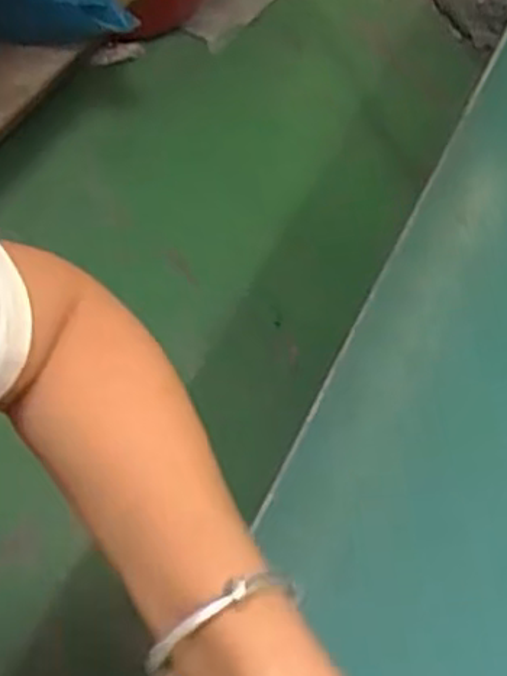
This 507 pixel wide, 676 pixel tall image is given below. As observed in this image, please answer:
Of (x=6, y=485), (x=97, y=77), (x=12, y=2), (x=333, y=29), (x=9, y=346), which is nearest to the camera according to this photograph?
(x=9, y=346)

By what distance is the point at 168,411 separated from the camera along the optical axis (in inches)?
14.52

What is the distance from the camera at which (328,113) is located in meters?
1.727

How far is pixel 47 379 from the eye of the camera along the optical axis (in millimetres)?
368

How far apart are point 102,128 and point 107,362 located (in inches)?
46.85

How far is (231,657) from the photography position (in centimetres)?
30.8

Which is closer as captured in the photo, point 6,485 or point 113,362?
point 113,362

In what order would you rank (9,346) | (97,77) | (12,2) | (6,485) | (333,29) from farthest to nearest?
1. (333,29)
2. (97,77)
3. (6,485)
4. (12,2)
5. (9,346)

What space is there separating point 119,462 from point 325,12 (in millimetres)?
1607

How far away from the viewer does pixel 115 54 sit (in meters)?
1.569

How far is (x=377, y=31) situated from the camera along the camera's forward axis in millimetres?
1763

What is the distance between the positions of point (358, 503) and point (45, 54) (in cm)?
92.3

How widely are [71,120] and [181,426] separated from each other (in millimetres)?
1193

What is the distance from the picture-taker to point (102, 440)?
35.0 cm

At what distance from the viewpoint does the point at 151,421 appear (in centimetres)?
35.8

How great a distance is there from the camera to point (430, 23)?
69.52 inches

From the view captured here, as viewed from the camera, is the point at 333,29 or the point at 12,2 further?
the point at 333,29

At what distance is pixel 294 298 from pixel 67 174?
0.423 meters

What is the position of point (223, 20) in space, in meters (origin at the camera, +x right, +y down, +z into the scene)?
(-0.056, -0.625, 1.713)

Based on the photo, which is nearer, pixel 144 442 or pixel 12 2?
pixel 144 442

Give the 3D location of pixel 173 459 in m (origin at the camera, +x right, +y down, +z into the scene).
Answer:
(-0.031, 0.047, 0.353)

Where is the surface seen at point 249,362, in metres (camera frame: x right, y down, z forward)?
(-0.006, 0.034, 1.293)

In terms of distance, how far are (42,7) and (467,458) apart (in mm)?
923
